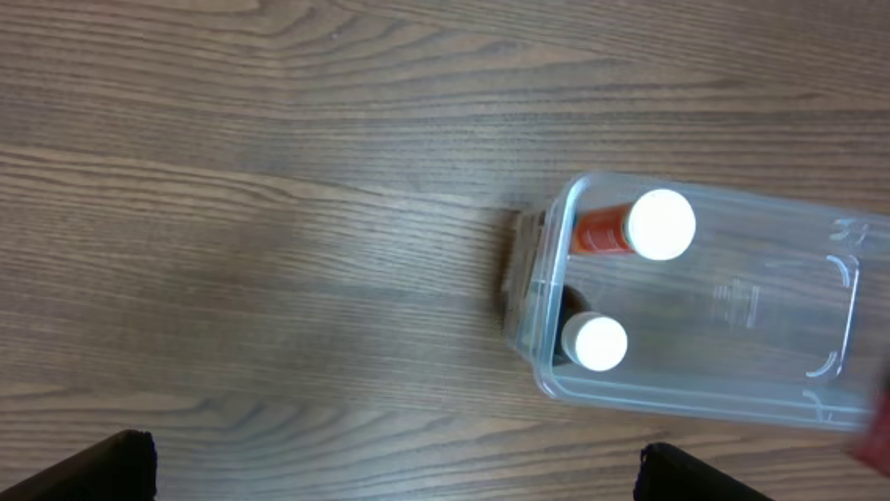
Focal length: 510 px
### Project the fingertip-to-container seen at 753,318 vector onto the approach axis: how long is it? Tell me briefly.
About 284 millimetres along the axis.

### Do we move right or left to line up with the container seen at 753,318? Tell me briefly.
right

